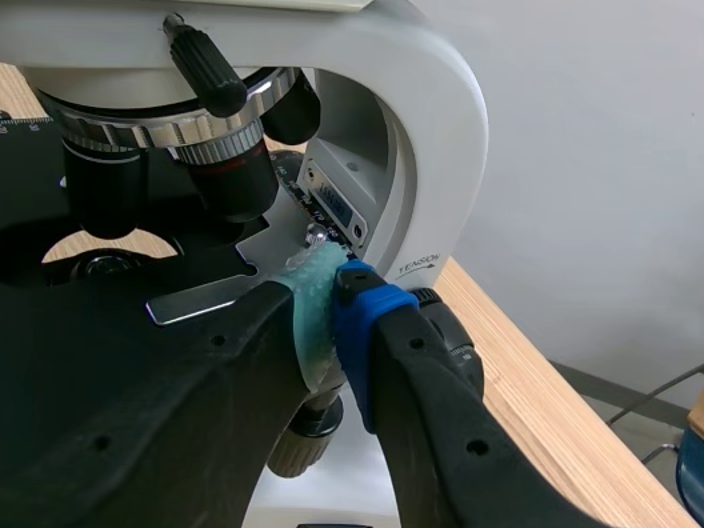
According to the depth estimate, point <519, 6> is 860mm from the camera.
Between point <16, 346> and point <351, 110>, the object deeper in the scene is point <351, 110>.
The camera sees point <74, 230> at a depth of 177mm.
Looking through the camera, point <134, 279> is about 163mm away.
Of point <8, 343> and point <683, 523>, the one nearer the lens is point <8, 343>.
